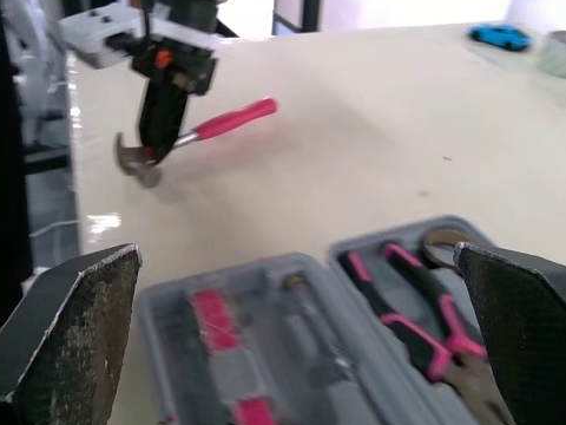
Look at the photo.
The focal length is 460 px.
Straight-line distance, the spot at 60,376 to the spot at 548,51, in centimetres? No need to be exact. 75 centimetres
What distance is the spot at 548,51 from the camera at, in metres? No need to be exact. 0.65 metres
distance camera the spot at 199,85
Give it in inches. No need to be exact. 13 inches
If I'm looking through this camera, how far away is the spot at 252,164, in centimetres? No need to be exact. 42 centimetres
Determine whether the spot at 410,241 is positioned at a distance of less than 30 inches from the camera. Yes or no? yes
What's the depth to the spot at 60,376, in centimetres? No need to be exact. 6 centimetres
